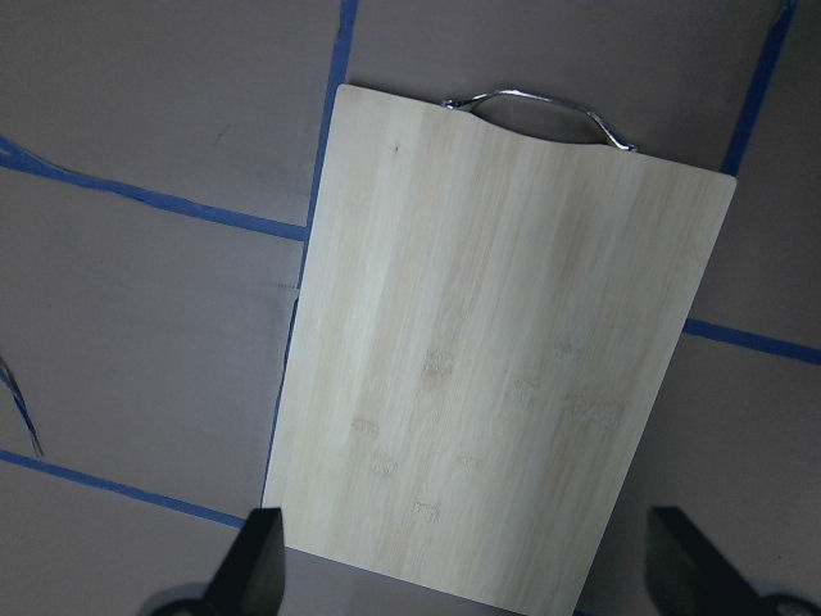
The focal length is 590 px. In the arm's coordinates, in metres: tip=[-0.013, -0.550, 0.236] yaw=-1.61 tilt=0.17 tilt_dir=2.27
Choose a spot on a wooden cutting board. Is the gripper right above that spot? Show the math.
Wooden cutting board: pixel (500, 285)
Going straight down, the gripper lands at: (480, 317)
Gap right in the image: about 0.012 m
Gap up in the image: about 0.021 m
Image right, in the arm's axes = (cos(yaw), sin(yaw)) = (cos(-1.61), sin(-1.61)) = (-0.039, -0.999)
Image up, in the arm's axes = (-sin(yaw), cos(yaw)) = (0.999, -0.039)
Move = gap right * image right + gap up * image up = 0.012 * (-0.039, -0.999) + 0.021 * (0.999, -0.039) = (0.021, -0.013) m
New position = tip + move = (-0.013, -0.550) + (0.021, -0.013) = (0.008, -0.563) m
Length of the move = sqrt(0.021^2 + (-0.013)^2) = 0.025 m
Lined up (within 0.02 m)? 0.025 >= 0.02, so no
